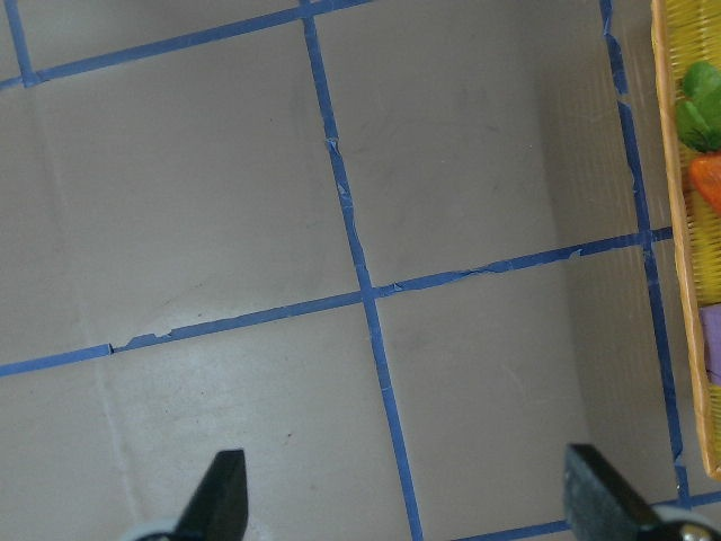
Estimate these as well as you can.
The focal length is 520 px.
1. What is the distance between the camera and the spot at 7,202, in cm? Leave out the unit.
44.7
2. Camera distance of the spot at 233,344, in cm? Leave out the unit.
45.2
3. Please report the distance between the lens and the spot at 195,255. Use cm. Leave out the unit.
44.5
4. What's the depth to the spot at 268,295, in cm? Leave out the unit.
44.6
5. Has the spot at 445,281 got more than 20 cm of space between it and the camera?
yes
